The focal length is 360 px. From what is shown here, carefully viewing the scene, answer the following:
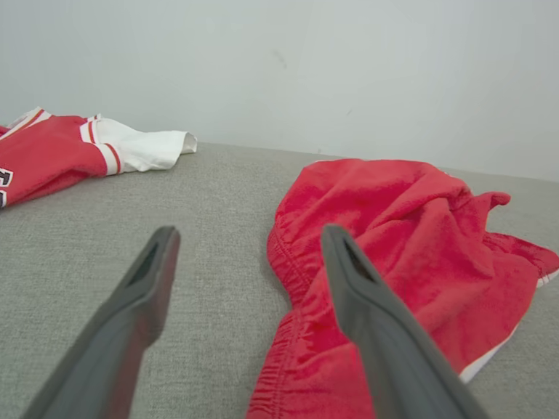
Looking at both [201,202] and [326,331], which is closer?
[326,331]

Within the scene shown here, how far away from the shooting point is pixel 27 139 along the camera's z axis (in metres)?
0.285

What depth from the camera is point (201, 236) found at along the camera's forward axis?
272mm

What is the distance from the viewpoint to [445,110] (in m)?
0.774

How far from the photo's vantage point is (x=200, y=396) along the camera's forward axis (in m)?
0.183

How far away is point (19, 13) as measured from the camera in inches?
20.68

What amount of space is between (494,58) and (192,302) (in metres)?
0.779

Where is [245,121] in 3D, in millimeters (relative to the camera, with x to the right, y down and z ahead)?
(-69, -174, 704)

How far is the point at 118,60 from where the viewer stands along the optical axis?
23.47 inches

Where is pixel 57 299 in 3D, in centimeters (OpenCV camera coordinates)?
(-13.1, 5.3, 20.3)

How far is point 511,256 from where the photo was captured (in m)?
0.298

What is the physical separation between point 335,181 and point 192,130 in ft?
1.552

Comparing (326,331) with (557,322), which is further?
(557,322)

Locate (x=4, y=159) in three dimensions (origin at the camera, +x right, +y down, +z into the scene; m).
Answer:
(-0.222, -0.040, 0.266)

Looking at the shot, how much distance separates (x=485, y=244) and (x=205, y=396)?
0.721ft

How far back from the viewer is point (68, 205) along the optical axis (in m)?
0.273

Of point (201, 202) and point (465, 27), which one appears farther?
point (465, 27)

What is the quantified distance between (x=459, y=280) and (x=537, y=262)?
0.290ft

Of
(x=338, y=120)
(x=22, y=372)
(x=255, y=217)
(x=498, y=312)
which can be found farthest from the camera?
(x=338, y=120)

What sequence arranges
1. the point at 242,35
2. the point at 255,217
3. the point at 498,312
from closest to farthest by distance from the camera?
the point at 498,312, the point at 255,217, the point at 242,35

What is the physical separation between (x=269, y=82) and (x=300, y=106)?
0.080 m

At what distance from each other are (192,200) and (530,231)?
350 millimetres

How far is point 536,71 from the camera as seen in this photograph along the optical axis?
764 millimetres
